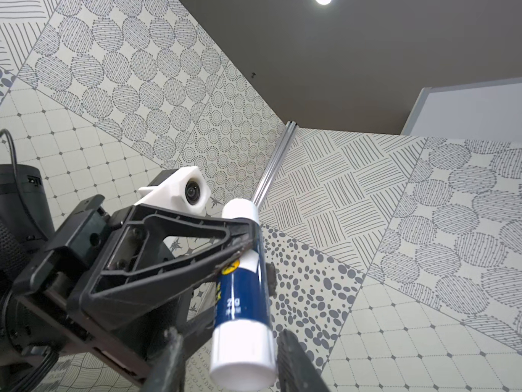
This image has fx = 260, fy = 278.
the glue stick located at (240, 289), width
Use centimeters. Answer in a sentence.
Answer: The true width of the glue stick located at (240, 289) is 2.1 centimeters.
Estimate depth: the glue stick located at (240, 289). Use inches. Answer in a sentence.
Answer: In camera coordinates, the glue stick located at (240, 289) has a depth of 4.2 inches.
